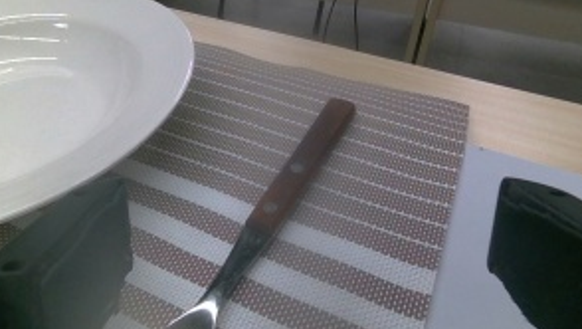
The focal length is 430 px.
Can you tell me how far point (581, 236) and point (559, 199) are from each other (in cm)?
1.4

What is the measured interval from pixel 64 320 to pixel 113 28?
22.1 centimetres

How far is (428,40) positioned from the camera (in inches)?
51.25

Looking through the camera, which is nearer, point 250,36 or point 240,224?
point 240,224

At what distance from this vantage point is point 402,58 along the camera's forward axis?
143.1 cm

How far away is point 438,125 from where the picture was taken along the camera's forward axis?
24.4 centimetres

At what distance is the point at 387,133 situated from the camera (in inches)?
9.12

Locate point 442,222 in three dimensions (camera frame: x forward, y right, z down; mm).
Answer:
(187, 65, 25)

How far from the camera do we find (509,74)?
137.7 cm

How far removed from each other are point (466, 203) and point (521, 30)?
121.0 centimetres

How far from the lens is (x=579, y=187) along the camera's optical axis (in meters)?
0.206

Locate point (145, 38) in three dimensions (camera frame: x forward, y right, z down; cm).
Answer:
(23.6, -8.1, -7.0)

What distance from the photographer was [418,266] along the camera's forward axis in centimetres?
17.0

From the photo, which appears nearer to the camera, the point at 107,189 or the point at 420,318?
the point at 107,189

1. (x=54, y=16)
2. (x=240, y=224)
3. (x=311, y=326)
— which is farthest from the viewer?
(x=54, y=16)

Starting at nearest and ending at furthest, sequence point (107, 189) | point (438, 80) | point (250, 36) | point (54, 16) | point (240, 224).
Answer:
point (107, 189)
point (240, 224)
point (54, 16)
point (438, 80)
point (250, 36)

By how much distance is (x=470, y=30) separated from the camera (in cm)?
134.5

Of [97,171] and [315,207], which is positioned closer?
[97,171]

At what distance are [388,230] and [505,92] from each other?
0.171 meters

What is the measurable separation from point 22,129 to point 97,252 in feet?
0.568

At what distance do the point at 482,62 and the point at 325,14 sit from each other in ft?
1.787

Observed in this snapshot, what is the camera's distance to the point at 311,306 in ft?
0.513

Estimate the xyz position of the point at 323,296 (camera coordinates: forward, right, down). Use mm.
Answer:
(159, 12, 49)
